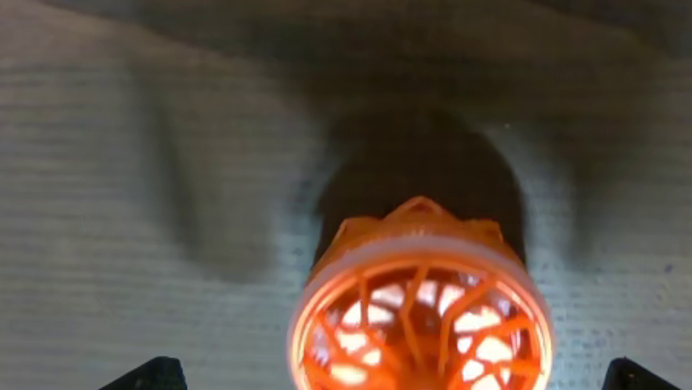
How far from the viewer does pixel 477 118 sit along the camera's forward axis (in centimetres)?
10.1

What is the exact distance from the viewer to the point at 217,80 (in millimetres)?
105

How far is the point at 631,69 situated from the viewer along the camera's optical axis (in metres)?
0.095

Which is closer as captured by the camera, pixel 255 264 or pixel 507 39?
pixel 507 39

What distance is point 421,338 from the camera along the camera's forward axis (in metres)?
0.086

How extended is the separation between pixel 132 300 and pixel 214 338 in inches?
0.86

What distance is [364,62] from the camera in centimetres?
10.0

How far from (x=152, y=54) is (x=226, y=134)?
0.83 inches

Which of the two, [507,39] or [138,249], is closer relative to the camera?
[507,39]

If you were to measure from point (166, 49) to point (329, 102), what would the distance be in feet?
0.112

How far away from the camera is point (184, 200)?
11.5cm

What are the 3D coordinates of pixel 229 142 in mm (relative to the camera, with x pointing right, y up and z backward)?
(-25, 11, -109)

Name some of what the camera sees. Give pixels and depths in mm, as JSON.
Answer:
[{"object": "orange lattice ball", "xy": [421, 326], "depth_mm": 87}]

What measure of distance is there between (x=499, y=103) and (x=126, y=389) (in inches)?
3.33

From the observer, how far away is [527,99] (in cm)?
9.9

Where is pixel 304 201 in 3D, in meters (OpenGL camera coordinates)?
(-0.009, -0.002, -0.112)

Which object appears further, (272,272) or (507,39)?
(272,272)

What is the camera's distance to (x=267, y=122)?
0.349 feet
